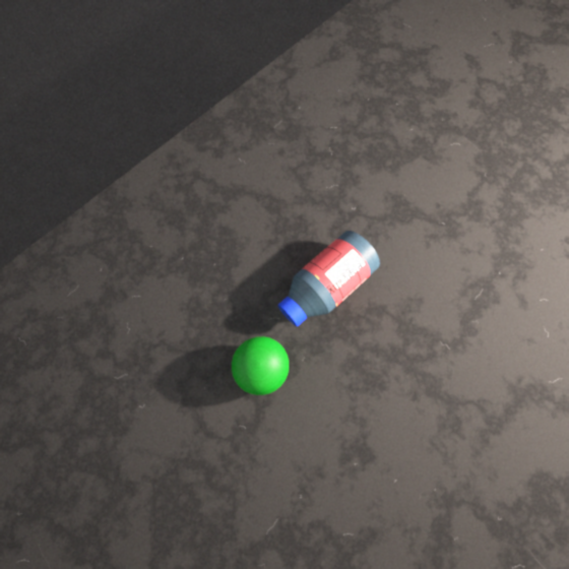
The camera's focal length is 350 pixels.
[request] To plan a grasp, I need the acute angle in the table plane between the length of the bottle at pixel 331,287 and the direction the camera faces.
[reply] 48 degrees
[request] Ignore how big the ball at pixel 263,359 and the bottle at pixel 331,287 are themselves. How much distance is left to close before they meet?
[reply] 26 mm
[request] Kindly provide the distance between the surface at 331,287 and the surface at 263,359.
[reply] 97 mm
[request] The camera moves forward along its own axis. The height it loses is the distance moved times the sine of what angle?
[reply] 74 degrees
